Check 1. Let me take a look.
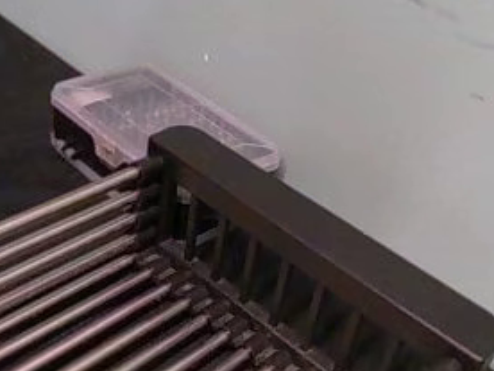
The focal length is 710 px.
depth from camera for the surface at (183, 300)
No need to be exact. about 16 inches
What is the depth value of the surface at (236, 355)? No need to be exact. about 15 inches
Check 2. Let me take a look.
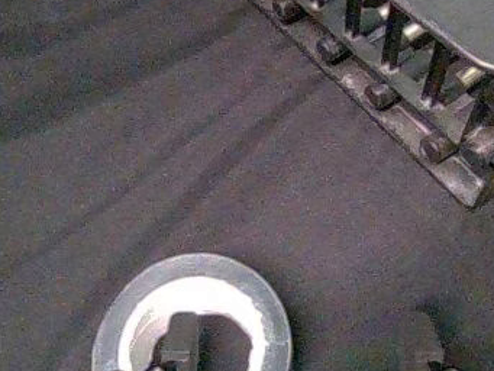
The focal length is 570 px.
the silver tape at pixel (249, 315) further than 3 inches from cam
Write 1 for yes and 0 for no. 1
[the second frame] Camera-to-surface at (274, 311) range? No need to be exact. about 7 inches
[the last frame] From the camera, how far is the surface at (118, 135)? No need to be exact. about 10 inches
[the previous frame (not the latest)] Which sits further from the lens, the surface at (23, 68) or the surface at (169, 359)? the surface at (23, 68)
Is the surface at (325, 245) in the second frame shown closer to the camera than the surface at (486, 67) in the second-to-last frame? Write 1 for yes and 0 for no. 1
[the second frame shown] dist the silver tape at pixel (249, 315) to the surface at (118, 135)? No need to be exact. about 4 inches
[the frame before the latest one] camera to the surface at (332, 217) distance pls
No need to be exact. about 14 inches
